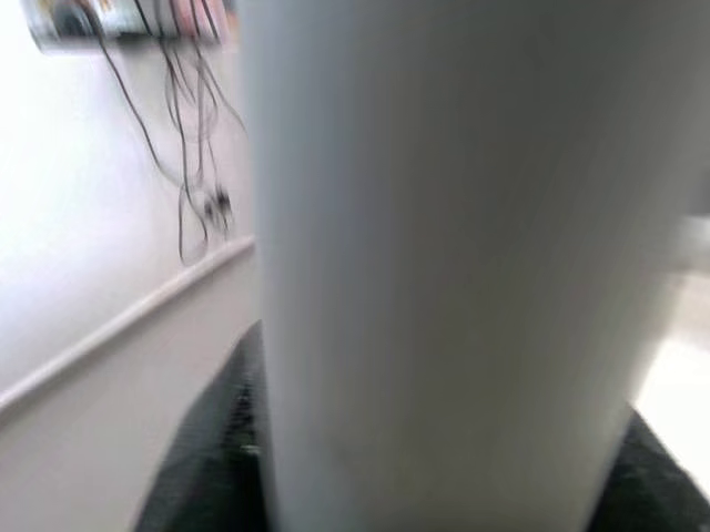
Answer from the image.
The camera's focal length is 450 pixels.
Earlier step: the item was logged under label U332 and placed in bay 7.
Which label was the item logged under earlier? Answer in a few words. Label U332
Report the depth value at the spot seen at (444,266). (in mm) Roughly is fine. 49
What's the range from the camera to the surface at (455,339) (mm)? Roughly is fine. 52
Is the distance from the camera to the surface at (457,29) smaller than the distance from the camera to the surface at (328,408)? yep
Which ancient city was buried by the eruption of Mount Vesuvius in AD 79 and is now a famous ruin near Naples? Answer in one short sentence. The city was Pompeii.
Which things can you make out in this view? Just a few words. Large grey object, tangled dark cables, pale wall, ledge or trim, dark textured shapes
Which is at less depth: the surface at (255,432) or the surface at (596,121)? surface at (596,121)
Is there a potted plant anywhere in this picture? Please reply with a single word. No
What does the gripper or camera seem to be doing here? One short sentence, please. It seems to be holding or moving close to a smooth grey object, though the exact task isn't clear.
